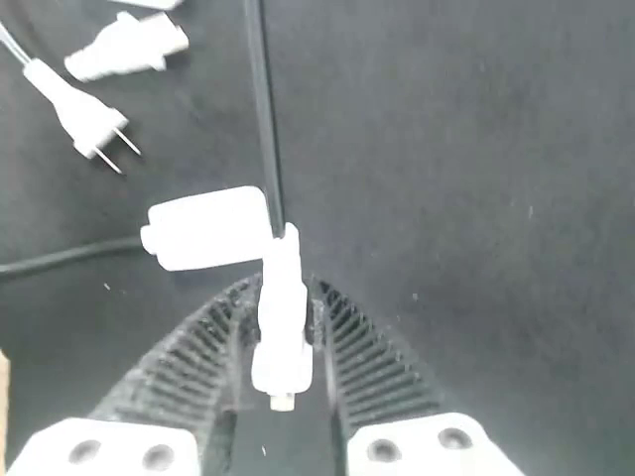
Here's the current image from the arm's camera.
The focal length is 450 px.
* **the spot at 529,361 z distance from camera (mm):** 219
* **more distant of the white outlet socket at pixel 205,229 / the white two-prong plug at pixel 282,332:** white outlet socket
* **distance from the white two-prong plug at pixel 282,332 to the white outlet socket at pixel 205,229 (mm):** 91
* **estimated 3D distance, the spot at 142,278 to the spot at 314,270 (mm):** 81
* **distance camera to the spot at 510,177 (mm):** 213
* **the spot at 314,270 behind the spot at 290,295 (depth) (mm):** 90
* **the spot at 42,218 depth (from camera) (mm):** 211
* **camera depth of the spot at 142,278 (mm):** 213
